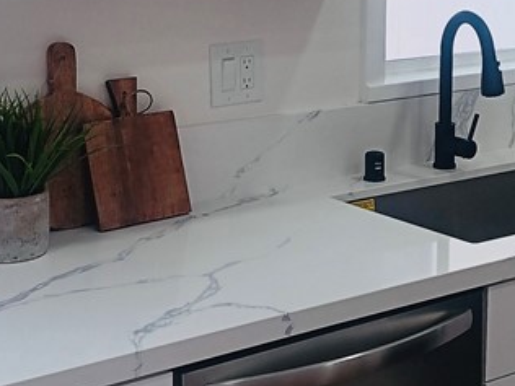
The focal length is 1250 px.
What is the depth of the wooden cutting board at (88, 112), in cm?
228.8
